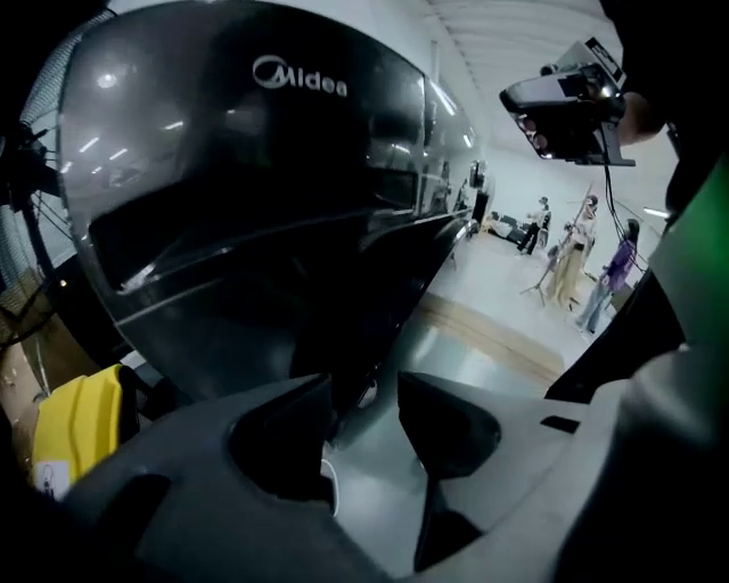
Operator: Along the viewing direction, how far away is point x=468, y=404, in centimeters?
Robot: 5.1 cm
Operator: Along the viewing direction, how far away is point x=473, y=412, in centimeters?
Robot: 4.6 cm
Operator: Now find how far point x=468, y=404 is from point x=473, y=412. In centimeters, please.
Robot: 0.5 cm
